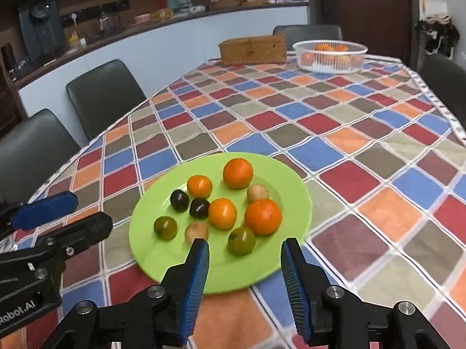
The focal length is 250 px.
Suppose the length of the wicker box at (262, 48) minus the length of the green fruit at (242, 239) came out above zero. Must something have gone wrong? no
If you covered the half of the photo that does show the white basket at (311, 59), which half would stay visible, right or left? left
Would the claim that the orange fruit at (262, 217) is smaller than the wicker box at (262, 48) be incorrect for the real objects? no
